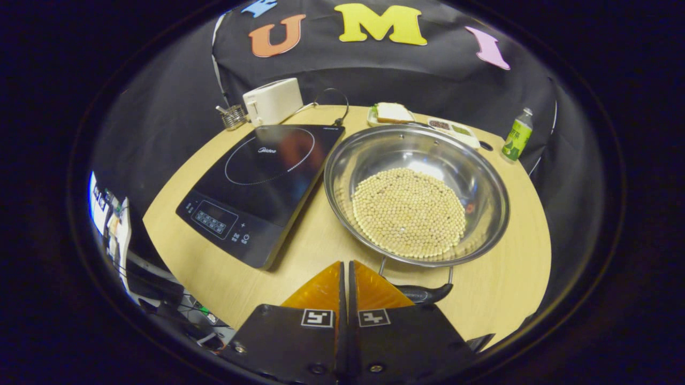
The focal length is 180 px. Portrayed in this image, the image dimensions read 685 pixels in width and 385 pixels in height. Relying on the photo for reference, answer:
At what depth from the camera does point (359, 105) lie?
2.197ft

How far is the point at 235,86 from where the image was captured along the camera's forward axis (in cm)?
58.1

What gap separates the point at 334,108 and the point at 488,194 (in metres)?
0.61

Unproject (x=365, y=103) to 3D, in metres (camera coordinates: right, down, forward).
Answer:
(0.095, -0.468, 0.656)

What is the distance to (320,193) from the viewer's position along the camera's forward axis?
29.5 cm

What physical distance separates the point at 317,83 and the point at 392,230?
2.497ft

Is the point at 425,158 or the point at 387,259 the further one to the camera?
the point at 425,158

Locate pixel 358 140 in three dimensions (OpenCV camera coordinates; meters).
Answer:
(0.025, -0.113, 0.288)

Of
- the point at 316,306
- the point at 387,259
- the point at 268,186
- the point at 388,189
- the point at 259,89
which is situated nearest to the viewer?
the point at 316,306

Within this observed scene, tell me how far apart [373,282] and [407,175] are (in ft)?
0.81

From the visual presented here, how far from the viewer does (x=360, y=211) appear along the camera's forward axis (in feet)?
0.84

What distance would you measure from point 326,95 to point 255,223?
707mm

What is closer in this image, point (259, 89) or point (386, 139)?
point (386, 139)

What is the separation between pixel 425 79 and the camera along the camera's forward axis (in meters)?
0.48

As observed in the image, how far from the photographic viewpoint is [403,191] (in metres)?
0.28

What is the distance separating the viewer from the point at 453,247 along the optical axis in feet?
0.65

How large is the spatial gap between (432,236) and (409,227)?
3.8cm

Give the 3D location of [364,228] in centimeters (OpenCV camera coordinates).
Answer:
(2.9, 5.0, 23.6)

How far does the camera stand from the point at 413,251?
0.20m

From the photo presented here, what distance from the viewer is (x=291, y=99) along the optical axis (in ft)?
1.70

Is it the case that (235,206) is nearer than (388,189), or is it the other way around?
(235,206)

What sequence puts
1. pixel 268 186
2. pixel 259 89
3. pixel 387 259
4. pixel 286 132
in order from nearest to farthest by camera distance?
pixel 387 259, pixel 268 186, pixel 286 132, pixel 259 89

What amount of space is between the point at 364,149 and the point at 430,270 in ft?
0.82
